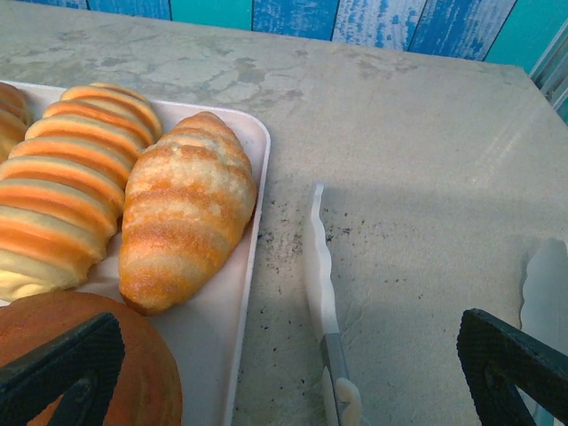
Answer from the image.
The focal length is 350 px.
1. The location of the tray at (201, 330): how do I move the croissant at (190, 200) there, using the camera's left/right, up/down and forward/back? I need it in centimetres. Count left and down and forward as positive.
[-0.6, +6.2, -0.2]
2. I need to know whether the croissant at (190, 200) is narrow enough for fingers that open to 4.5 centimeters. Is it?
no
